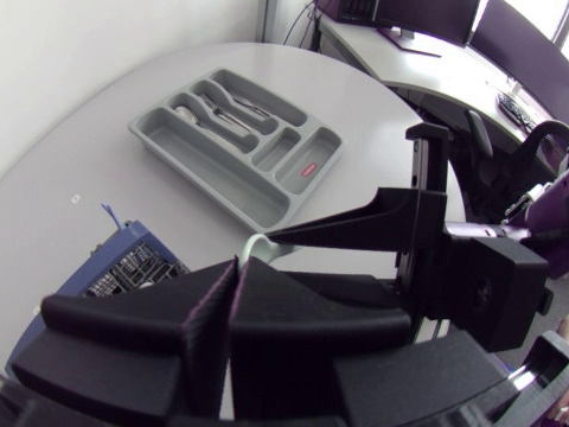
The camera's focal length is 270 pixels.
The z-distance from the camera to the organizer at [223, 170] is 19.3 in.
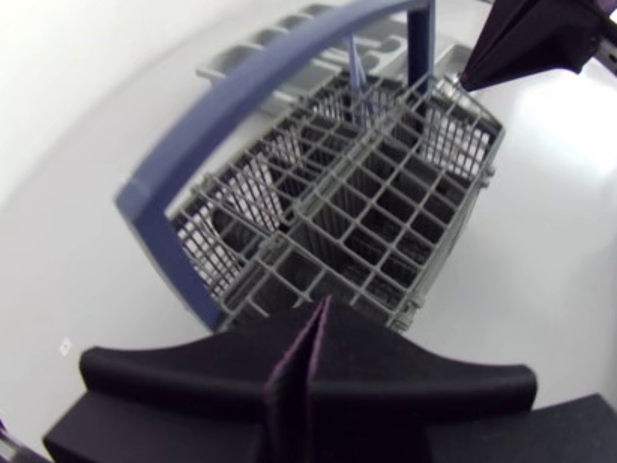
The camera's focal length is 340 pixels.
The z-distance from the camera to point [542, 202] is 11.9 in.
